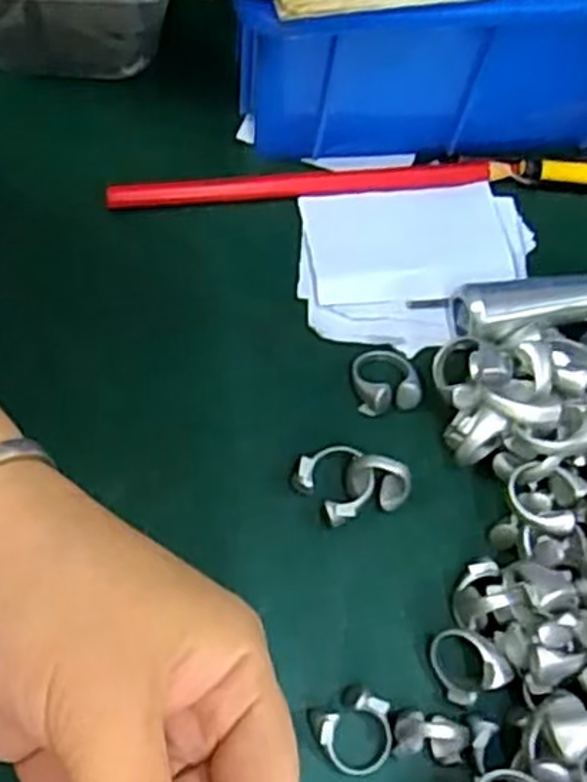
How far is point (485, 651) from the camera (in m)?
0.260
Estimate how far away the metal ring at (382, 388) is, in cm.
30.8
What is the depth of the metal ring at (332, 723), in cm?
25.8
